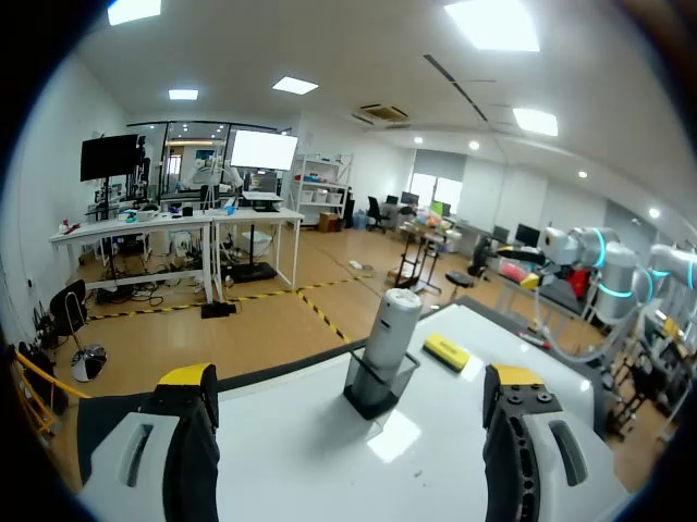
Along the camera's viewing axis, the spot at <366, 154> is 4.96 m out.
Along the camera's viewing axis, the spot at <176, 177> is 3.92 m out.
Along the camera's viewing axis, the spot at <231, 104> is 3.40 m out.
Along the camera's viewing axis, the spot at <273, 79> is 2.48 m out.
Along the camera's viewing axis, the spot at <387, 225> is 5.58 m out.
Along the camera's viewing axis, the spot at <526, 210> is 3.48 m out.
